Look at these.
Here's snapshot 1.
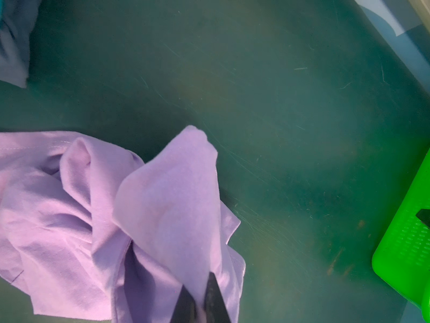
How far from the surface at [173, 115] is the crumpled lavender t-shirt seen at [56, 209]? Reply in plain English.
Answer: I get 138 mm.
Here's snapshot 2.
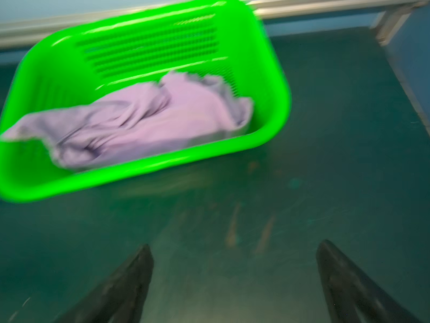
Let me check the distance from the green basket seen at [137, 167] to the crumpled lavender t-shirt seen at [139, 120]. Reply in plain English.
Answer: ~109 mm
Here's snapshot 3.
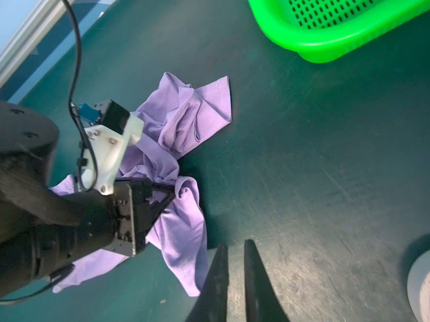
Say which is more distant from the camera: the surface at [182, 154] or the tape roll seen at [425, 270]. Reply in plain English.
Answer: My answer is the surface at [182, 154].
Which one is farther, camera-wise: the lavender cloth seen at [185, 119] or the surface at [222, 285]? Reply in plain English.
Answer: The lavender cloth seen at [185, 119] is further.
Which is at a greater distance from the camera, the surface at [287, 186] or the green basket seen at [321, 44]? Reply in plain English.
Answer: The surface at [287, 186] is more distant.
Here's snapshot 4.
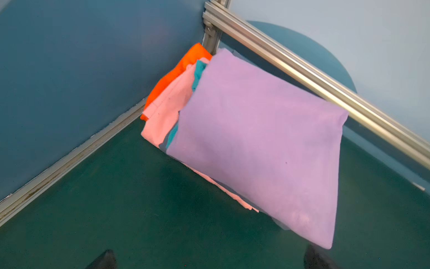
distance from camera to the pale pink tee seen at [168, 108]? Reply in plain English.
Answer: About 278 mm from the camera.
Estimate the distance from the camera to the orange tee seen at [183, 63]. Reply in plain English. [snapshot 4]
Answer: Estimated at 327 mm.
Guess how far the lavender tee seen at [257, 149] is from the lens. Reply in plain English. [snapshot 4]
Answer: Depth: 215 mm.
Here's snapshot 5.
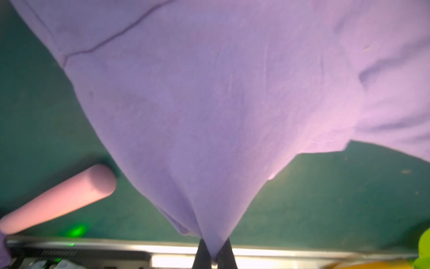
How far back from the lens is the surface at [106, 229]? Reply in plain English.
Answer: About 169 mm from the camera.
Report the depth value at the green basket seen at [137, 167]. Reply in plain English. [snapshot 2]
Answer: I'd estimate 215 mm.
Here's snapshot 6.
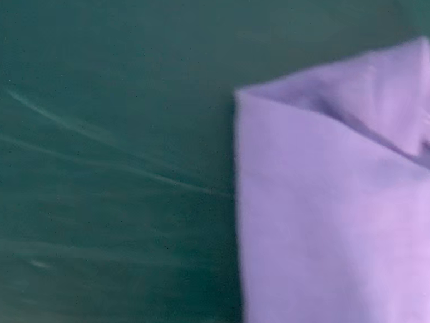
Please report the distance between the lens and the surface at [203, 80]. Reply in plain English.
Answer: Its depth is about 97 mm.
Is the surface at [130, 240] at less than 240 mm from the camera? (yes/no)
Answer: Yes
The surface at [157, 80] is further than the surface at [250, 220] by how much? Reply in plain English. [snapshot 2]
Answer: The surface at [157, 80] is 111 mm farther back.
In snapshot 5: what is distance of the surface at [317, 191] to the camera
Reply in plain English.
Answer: Roughly 167 mm.
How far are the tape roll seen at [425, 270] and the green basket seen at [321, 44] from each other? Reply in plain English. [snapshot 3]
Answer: I'd say 201 mm.
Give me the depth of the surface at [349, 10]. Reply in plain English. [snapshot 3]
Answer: Around 192 mm.
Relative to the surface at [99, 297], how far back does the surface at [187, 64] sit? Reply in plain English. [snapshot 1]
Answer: 48 mm.
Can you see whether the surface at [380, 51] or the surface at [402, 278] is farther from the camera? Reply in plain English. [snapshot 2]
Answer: The surface at [380, 51].
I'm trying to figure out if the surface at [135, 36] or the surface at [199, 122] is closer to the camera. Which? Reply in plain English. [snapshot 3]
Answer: Going with the surface at [199, 122].
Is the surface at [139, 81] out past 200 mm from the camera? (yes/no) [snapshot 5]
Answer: No
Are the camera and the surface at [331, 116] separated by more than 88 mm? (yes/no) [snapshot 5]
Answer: Yes
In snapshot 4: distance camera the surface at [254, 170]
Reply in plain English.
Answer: Depth: 210 mm.
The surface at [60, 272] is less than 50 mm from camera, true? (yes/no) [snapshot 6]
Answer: No
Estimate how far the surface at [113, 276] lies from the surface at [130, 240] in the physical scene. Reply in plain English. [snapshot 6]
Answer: The distance is about 9 mm.
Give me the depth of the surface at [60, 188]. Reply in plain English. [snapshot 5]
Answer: Somewhere near 121 mm.
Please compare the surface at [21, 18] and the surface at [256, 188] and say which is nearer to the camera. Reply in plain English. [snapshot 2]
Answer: The surface at [256, 188].
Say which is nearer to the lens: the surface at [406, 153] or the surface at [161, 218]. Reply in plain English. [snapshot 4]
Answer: The surface at [161, 218] is the nearer one.
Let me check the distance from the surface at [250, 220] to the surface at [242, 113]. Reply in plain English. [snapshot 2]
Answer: I get 149 mm.
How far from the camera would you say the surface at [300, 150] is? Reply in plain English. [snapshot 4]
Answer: Maybe 237 mm.
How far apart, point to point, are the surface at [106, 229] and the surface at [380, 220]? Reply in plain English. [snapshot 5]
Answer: They're about 340 mm apart.
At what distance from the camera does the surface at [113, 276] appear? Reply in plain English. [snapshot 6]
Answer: That's 99 mm.
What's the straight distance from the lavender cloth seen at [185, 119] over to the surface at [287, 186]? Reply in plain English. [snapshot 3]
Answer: Just about 174 mm.
